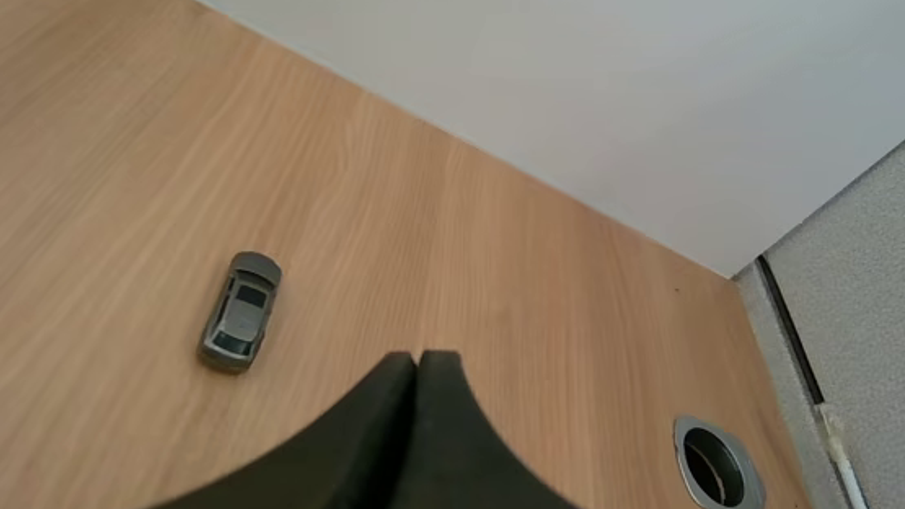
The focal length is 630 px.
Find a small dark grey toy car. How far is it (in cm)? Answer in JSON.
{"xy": [233, 335], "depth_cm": 28.9}
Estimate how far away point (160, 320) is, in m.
0.29
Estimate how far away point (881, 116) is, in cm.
50.9
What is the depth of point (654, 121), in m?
0.52
